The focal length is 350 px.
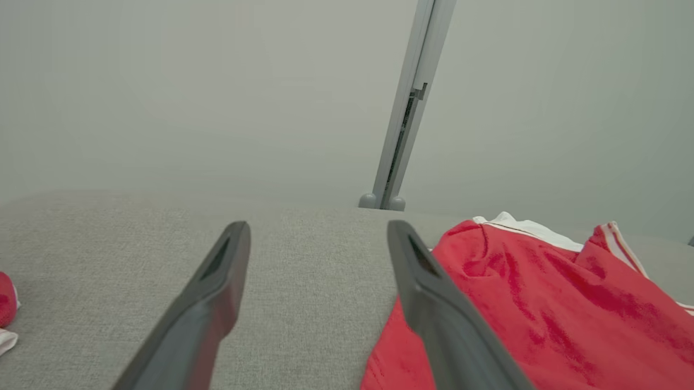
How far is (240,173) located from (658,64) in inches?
38.02

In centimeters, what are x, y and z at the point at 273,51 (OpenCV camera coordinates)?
(-14.1, -27.8, 66.9)

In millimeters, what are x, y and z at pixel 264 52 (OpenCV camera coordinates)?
(-159, -275, 668)

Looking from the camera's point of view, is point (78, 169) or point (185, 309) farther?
point (78, 169)

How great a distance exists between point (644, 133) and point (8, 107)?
141.7 centimetres

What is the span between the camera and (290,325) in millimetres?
256

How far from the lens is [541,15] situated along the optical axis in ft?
2.33

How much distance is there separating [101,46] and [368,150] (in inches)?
22.12

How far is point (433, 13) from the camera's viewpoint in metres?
0.69

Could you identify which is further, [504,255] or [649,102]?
[649,102]

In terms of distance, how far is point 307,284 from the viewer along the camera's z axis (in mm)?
302

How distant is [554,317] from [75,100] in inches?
33.13

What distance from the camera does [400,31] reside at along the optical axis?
69.0cm

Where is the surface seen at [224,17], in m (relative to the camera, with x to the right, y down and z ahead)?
(-0.224, -0.327, 0.631)

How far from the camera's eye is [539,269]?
36.1cm

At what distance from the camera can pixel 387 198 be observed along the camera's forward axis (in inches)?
33.82

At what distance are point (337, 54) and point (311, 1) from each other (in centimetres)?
10.5

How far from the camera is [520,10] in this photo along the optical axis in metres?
0.70

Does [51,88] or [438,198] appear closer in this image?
[51,88]

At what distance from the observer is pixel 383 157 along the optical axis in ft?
2.64

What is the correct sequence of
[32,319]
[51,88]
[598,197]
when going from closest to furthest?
[32,319] → [51,88] → [598,197]

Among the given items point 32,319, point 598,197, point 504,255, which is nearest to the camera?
point 32,319

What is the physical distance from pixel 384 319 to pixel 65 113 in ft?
2.46
